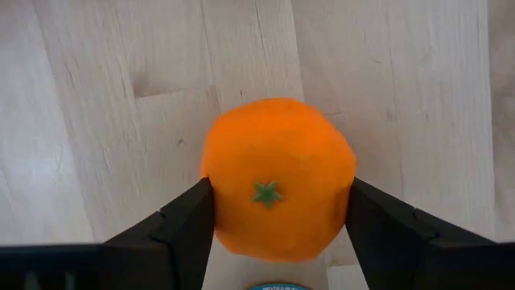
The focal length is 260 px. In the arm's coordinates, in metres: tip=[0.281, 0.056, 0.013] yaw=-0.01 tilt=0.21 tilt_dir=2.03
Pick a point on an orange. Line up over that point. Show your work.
Orange: pixel (278, 176)
Going straight down, the gripper lands at: (281, 187)
Offset right in the picture ≈ -0.002 m
Offset up in the picture ≈ 0.009 m
Picture right, in the arm's axes = (cos(yaw), sin(yaw)) = (cos(-0.01), sin(-0.01)) = (1.000, -0.010)
Picture up, in the arm's axes = (-sin(yaw), cos(yaw)) = (0.010, 1.000)
Move = offset right × picture right + offset up × picture up = -0.002 × (1.000, -0.010) + 0.009 × (0.010, 1.000) = (-0.002, 0.009) m
Target = tip + move = (0.281, 0.056) + (-0.002, 0.009) = (0.279, 0.065) m
Length of the move = √((-0.002)² + 0.009²) = 0.009 m
Lined up to begin with (within 0.02 m)? 0.009 < 0.02, so yes
